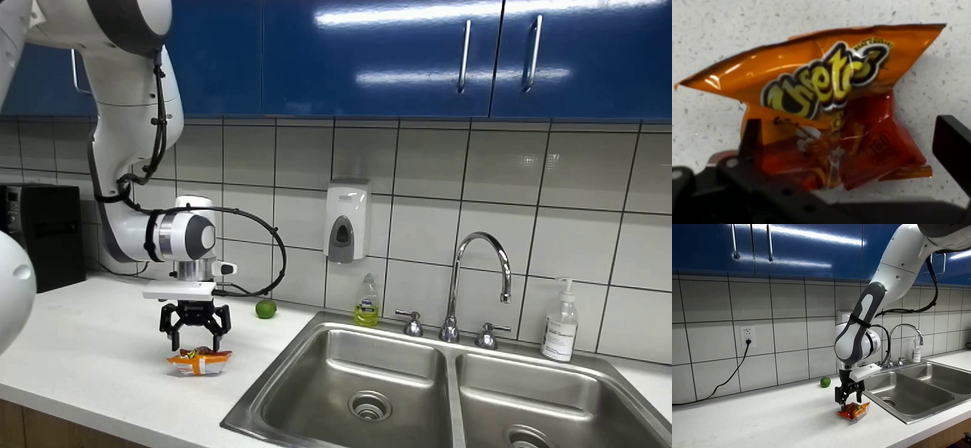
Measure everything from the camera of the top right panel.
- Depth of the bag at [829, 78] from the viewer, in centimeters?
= 14.1
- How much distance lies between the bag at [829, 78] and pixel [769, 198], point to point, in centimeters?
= 6.7
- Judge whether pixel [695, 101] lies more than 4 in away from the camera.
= Yes
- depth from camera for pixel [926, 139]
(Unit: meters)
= 0.213
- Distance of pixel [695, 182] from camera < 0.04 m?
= No
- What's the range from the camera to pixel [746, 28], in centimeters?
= 18.2
